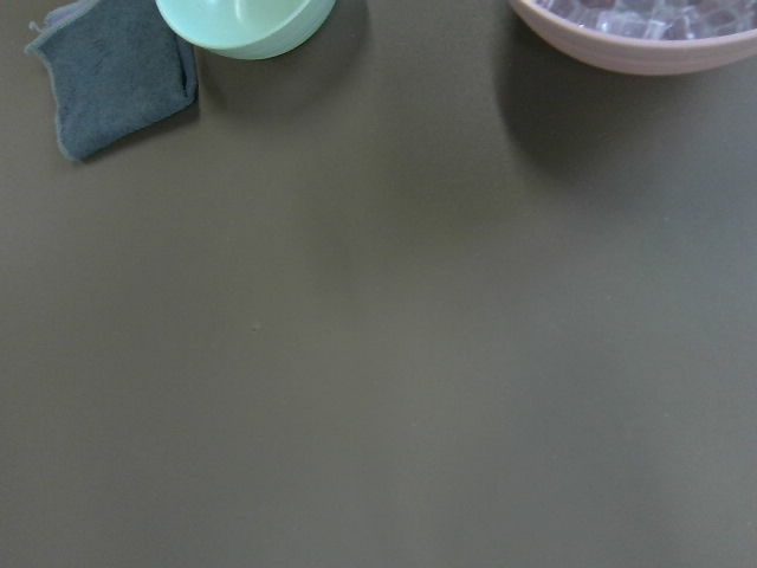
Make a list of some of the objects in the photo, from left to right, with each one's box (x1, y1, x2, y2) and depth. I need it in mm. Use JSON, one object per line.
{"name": "dark blue cloth", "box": [26, 0, 198, 160], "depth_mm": 419}
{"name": "pink bowl", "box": [510, 0, 757, 76], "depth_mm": 236}

